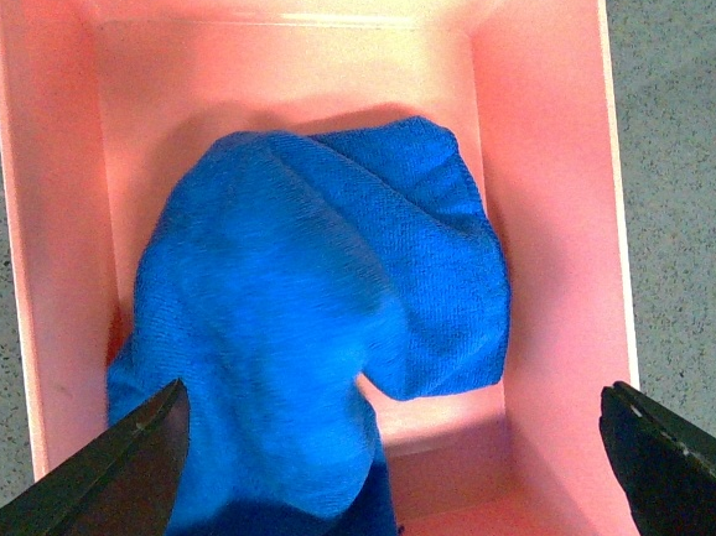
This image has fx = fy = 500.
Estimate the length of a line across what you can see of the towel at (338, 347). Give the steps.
Real span: about 20.3 cm
Edges: (110, 367), (507, 333)
Span in the image = sqrt((507 - 110)^2 + (367 - 333)^2) = 398 px
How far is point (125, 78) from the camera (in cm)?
26.1
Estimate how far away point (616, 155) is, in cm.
20.3
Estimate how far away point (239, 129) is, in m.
0.274
